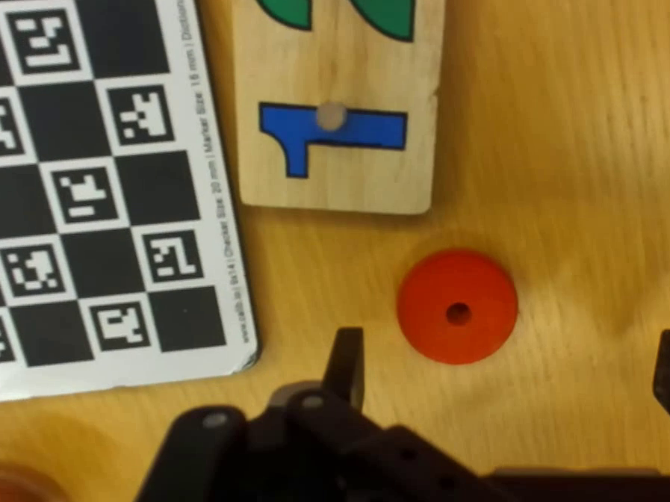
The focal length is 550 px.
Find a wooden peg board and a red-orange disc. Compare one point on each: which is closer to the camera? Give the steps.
Wooden peg board: pixel (348, 53), depth ≈ 14.1 cm
Red-orange disc: pixel (457, 303), depth ≈ 16.8 cm
Depths: 14.1 < 16.8
Closer to the camera: wooden peg board
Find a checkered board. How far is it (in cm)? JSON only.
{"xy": [89, 299], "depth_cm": 16.2}
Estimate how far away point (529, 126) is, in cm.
15.8
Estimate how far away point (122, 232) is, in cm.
15.7
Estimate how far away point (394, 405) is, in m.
0.184
